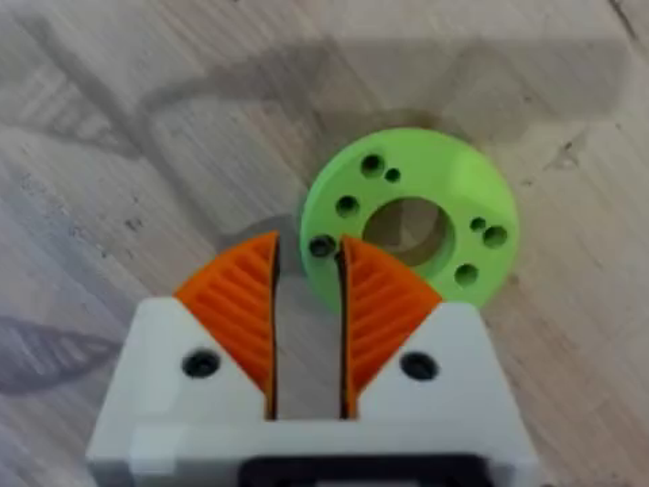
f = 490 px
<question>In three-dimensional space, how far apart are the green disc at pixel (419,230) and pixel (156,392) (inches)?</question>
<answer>About 5.1 in, straight-line.</answer>
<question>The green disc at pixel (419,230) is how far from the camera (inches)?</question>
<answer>I'd estimate 8.4 in.</answer>
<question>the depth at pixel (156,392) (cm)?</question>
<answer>It's roughly 12.6 cm from the lens.</answer>
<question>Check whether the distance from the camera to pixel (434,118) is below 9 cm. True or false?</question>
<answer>false</answer>
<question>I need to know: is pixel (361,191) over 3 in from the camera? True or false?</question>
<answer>true</answer>
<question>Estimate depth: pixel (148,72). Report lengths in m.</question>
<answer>I'd estimate 0.202 m.</answer>
